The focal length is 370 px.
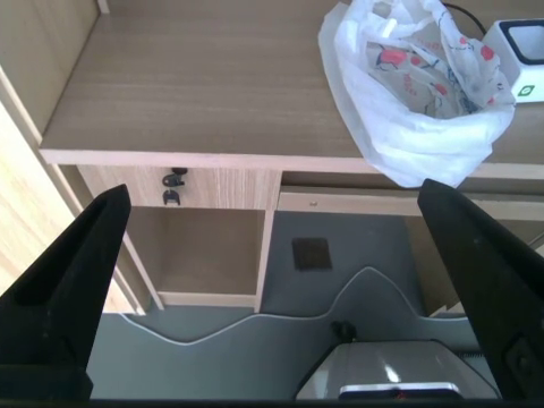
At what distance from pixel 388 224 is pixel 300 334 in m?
0.490

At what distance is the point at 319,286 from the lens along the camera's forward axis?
112.1cm

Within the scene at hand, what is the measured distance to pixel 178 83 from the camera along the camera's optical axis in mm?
542

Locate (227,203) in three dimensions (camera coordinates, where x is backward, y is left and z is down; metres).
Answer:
(-0.577, 0.070, 0.000)

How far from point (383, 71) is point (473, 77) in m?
0.121

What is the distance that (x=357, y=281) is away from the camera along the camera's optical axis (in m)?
1.140

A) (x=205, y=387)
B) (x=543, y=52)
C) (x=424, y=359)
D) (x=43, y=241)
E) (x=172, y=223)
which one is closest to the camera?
(x=543, y=52)

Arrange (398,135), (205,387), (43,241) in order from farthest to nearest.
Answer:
(205,387) → (43,241) → (398,135)

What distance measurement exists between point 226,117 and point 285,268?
0.719 metres

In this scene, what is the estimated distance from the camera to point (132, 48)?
1.919 ft

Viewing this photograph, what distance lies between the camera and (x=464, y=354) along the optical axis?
106.0 cm

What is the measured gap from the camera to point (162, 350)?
3.202 ft

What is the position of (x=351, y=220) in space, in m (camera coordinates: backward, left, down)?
(-1.268, -0.263, 0.057)

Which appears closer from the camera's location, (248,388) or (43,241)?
(43,241)

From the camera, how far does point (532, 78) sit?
1.811 ft

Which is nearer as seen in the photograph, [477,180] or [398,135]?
[398,135]

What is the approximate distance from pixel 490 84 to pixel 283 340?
2.549ft

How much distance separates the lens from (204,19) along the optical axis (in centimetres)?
64.8

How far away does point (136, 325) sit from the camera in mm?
1007

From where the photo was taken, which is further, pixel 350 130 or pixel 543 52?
pixel 543 52

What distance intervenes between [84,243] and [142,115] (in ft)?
1.454

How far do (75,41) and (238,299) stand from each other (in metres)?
0.702

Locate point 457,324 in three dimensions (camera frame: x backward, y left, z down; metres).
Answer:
(-1.094, -0.520, 0.342)
